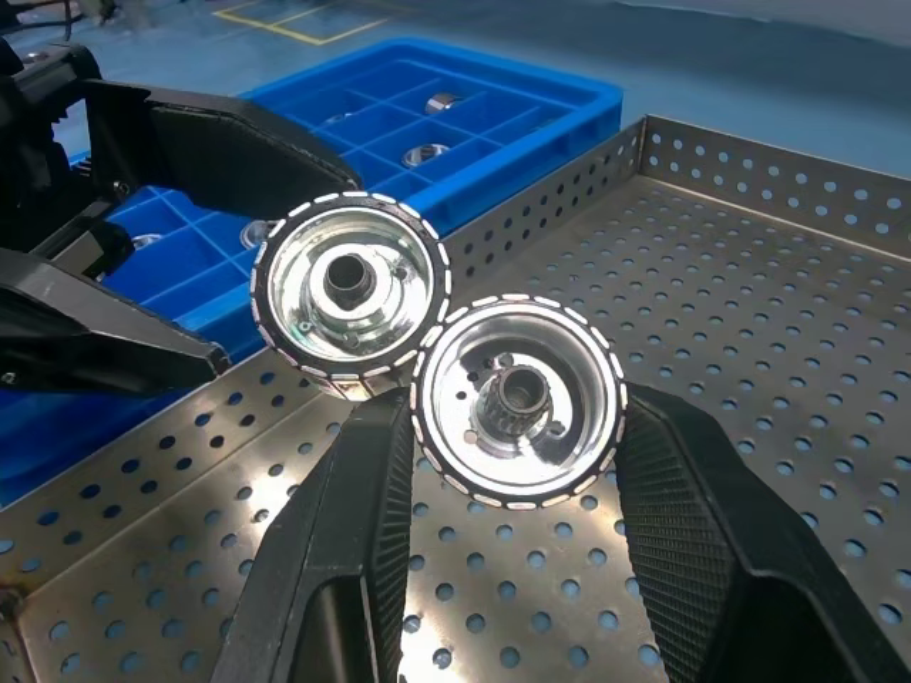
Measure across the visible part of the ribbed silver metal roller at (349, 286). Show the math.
Real span ≈ 4.0 cm
Edges: (301, 368), (399, 203)
Apparent span = √((399 − 301)² + (368 − 203)²) = 192 px
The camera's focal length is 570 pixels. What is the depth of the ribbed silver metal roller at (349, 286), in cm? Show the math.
Depth = focal length × real span / apparent span = 570 × 4.0 / 192 = 11.9 cm
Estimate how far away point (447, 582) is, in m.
0.212
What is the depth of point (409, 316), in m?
0.110
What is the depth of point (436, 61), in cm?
51.7
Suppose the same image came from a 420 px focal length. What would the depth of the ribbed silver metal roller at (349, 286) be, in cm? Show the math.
Depth = focal length × real span / apparent span = 420 × 4.0 / 192 = 8.8 cm
